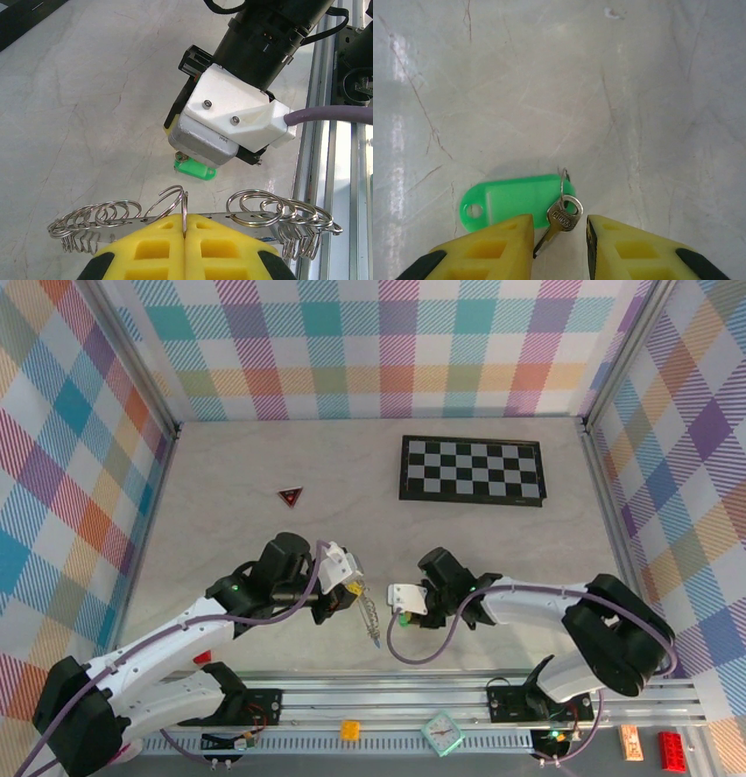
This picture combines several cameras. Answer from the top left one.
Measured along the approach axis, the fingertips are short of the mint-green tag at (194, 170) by 0.143 meters.
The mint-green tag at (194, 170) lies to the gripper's right.
